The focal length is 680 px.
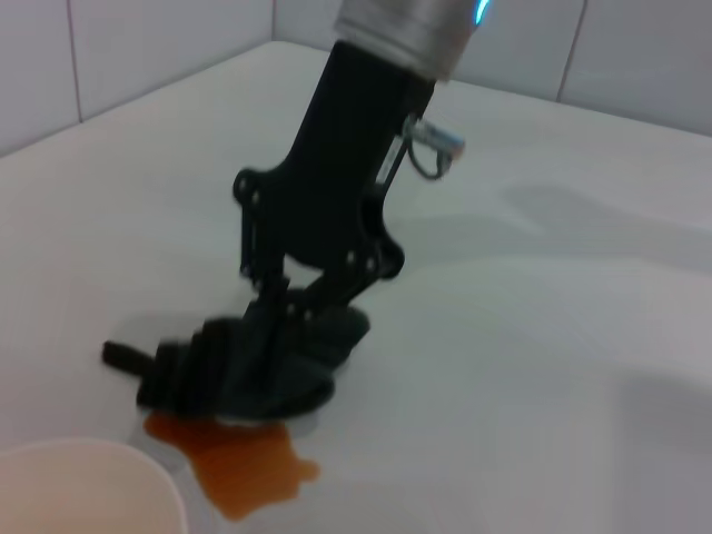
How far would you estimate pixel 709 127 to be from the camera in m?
0.805

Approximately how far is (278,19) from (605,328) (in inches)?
25.17

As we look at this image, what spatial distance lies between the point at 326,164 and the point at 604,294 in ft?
0.944

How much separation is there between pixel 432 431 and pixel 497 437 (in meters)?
0.035

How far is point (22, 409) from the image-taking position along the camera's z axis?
0.336 meters

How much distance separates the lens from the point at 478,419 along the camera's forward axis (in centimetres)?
36.8

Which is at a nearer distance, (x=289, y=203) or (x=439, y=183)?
(x=289, y=203)

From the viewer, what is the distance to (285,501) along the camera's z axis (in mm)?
310

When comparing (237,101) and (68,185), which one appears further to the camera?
(237,101)

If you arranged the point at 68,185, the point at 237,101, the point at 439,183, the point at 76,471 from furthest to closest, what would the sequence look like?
the point at 237,101 → the point at 439,183 → the point at 68,185 → the point at 76,471

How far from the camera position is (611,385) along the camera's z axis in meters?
0.406

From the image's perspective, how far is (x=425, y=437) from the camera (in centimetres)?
35.3

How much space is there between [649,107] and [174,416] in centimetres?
70.1

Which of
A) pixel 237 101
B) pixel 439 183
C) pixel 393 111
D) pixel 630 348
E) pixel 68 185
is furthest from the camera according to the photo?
pixel 237 101

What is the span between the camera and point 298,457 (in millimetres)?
332

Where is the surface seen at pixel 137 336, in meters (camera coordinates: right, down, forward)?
(-0.121, 0.038, 0.391)

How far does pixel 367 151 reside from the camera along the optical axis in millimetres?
279

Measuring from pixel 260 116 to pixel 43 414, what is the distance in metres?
0.425

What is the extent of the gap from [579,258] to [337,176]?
305mm

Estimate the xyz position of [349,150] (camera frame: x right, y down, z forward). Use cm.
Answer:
(0.1, -4.9, 28.0)

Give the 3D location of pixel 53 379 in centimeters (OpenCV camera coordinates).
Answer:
(-15.3, 5.7, 35.6)

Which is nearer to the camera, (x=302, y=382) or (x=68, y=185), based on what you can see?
(x=302, y=382)

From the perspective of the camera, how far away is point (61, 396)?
0.347m
